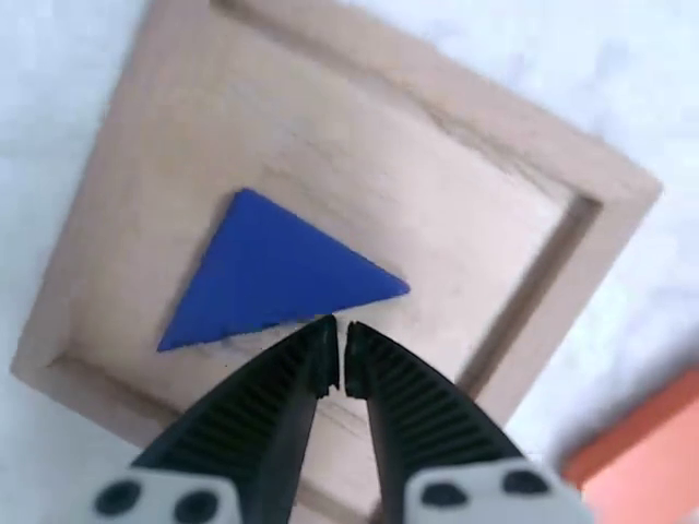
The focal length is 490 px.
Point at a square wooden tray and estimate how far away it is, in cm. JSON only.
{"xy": [513, 197], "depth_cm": 11.7}
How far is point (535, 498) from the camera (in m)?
0.071
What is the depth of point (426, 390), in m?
0.100
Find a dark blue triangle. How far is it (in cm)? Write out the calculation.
Pixel: (274, 278)
Edge pixels: (254, 191), (284, 322)
Size in pixels = √((284 - 254)² + (322 - 191)²) = 134 px
Physical size ≈ 3.4 cm
Depth = focal length · physical size / size in pixels = 490 · 3.4 / 134 = 12.4 cm
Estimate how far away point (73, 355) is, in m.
0.132
